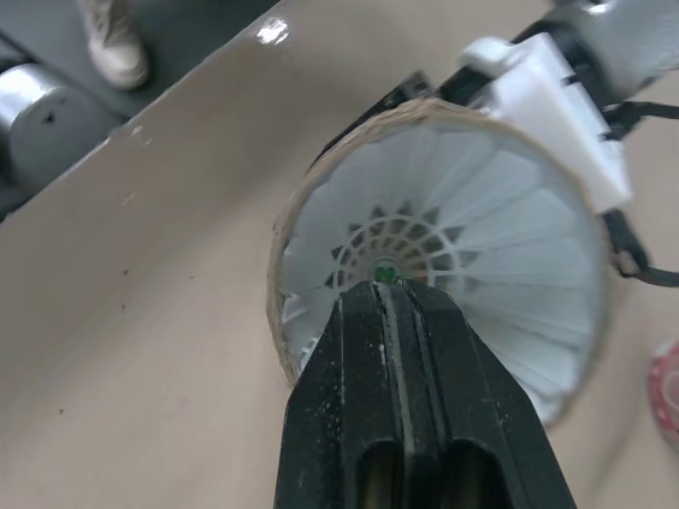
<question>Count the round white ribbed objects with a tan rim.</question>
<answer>There is one round white ribbed object with a tan rim.</answer>
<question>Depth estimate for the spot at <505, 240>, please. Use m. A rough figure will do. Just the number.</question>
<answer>0.12</answer>
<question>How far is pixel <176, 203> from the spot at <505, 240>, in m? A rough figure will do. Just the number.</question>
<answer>0.15</answer>
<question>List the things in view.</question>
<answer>A black gripper, a round white ribbed object with a tan rim, a white and grey robot arm part with black cables, part of a red and white round object, a grey cylindrical part, a beige tabletop and a shoe are in view.</answer>
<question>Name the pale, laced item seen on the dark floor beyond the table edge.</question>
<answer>a shoe</answer>
